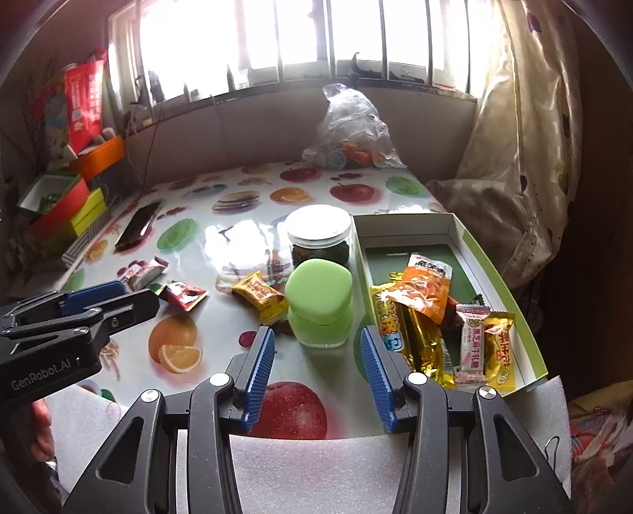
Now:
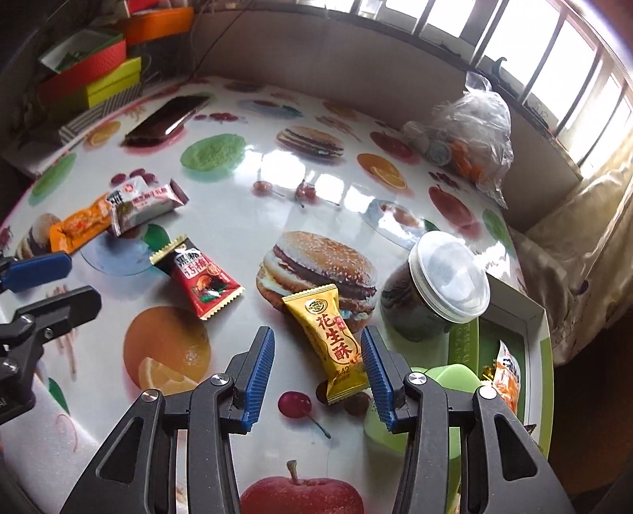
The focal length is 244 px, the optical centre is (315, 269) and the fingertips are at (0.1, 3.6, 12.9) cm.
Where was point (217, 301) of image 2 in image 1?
[194, 301]
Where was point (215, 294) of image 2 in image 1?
[192, 298]
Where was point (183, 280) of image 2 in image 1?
[174, 297]
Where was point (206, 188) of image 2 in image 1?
[177, 254]
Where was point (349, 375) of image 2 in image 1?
[270, 305]
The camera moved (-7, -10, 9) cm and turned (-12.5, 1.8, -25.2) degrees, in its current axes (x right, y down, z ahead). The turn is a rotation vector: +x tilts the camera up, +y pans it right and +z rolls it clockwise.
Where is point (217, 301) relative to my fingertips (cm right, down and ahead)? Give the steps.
Match in image 1: (194, 301)
Lens distortion: small
With the camera's turn undone = (194, 301) rotated by (12.5, -1.8, 25.2) degrees = (192, 191)
Disparity in y = 191 - 301 = -110 px
Pixels from centre = 191 - 269 = -78 px
Depth = (focal length * move down - pixels from centre * move ahead) / disparity = (244 * (-10) - (-78) * 9) / (-110) = (-2440 - (-702)) / (-110) = -1738 / (-110) = 15.8 cm
Right of the camera ~ -6.8 cm
Down from the camera ~ 2.3 cm
Offset = (right, down, depth) - fingertips = (-6.8, 2.3, 15.8) - (0.1, 3.6, 12.9) = (-6.9, -1.3, 2.9) cm
Between the fingers? no
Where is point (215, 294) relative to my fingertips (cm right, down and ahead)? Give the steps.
Match in image 1: (192, 298)
Lens distortion: small
With the camera's turn undone = (192, 298) rotated by (12.5, -1.8, 25.2) degrees = (191, 187)
Disparity in y = 187 - 294 = -107 px
Pixels from centre = 187 - 269 = -82 px
Depth = (focal length * move down - pixels from centre * move ahead) / disparity = (244 * (-10) - (-82) * 9) / (-107) = (-2440 - (-738)) / (-107) = -1702 / (-107) = 15.9 cm
Right of the camera ~ -6.9 cm
Down from the camera ~ 1.8 cm
Offset = (right, down, depth) - fingertips = (-6.9, 1.8, 15.9) - (0.1, 3.6, 12.9) = (-7.0, -1.8, 3.0) cm
Between the fingers? no
